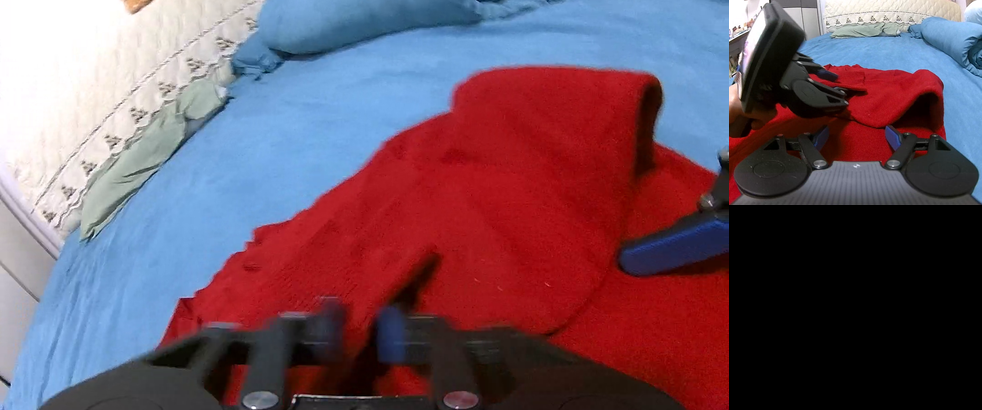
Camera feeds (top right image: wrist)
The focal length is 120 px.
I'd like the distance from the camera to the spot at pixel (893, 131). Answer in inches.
4.3
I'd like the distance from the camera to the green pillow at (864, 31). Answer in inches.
38.7
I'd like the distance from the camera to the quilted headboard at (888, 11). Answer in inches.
44.7
